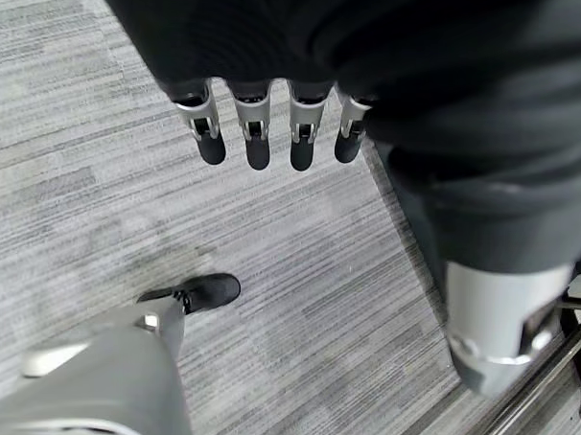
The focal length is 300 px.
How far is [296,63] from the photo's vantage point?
75 millimetres

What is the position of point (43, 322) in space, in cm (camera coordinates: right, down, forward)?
(-42.0, 18.0, 52.1)

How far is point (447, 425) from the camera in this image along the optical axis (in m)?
0.73

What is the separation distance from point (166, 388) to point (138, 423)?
0.07m

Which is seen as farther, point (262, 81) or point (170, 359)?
point (170, 359)

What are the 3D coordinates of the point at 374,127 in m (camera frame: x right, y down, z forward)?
(0.017, -0.018, 0.061)

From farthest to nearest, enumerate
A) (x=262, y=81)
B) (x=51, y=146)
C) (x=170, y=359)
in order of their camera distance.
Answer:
(x=51, y=146)
(x=170, y=359)
(x=262, y=81)

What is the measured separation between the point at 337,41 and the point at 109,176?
2.060 feet

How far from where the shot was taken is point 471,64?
0.137 ft

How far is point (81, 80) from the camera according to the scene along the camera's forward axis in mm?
582

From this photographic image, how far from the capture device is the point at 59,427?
138 mm

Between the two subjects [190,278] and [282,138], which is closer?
[190,278]

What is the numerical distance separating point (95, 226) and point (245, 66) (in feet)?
1.95

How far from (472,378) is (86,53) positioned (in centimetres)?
75.0

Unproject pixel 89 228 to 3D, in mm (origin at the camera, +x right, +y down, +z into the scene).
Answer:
(-361, 21, 558)

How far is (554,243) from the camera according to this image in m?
0.06

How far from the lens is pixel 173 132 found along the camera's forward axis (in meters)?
0.62

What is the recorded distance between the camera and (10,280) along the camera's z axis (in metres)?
0.52

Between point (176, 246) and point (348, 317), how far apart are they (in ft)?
1.34

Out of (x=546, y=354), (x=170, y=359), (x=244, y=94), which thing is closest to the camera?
(x=244, y=94)

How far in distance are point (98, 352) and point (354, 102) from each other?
280 millimetres

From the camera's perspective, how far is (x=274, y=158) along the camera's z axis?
2.214 ft

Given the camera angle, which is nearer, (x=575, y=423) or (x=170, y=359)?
(x=170, y=359)
